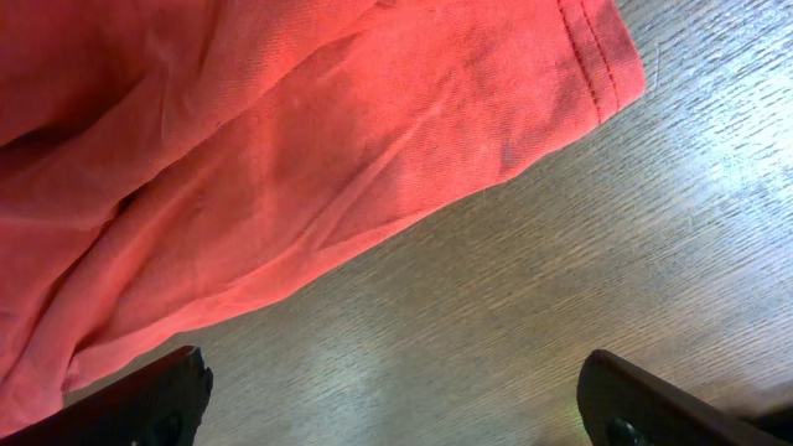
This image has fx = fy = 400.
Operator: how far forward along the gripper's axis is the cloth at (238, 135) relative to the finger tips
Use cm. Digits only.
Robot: 6.9
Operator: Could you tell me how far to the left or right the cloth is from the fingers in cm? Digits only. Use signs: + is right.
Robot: -5.5
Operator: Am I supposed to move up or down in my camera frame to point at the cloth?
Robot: up
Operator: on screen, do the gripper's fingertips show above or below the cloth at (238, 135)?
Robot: below
